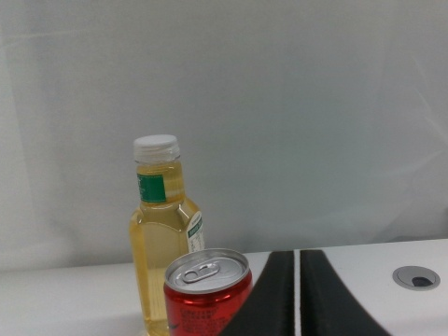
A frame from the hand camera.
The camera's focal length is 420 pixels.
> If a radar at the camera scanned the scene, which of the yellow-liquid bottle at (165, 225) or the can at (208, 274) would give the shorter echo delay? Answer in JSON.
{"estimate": "the can"}
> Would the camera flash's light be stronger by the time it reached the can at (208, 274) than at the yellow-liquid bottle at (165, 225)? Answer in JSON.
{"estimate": "yes"}
